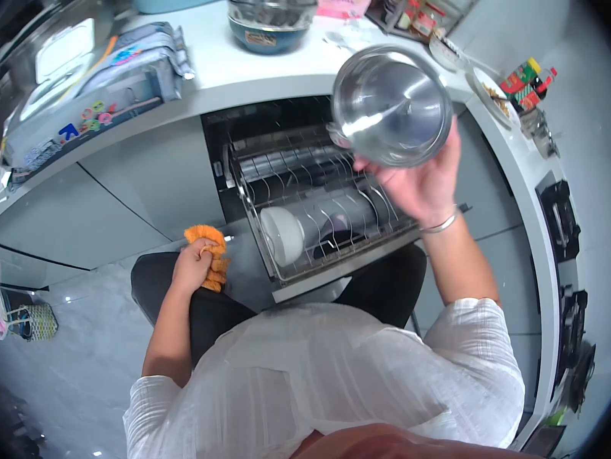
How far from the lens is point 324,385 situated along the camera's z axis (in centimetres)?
20.7

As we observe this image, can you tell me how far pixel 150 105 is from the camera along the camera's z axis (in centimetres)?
18.0

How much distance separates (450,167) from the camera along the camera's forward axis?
0.652 ft

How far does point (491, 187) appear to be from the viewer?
52.1 cm

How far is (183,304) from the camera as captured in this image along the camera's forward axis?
385mm

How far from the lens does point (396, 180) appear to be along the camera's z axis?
262mm

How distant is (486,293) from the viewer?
27.4 cm

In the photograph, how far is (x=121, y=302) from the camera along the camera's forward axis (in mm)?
827

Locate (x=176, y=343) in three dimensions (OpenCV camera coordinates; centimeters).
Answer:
(-22.8, 20.5, 33.7)

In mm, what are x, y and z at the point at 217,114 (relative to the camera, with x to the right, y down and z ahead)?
(-137, -181, 318)

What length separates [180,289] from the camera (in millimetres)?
393
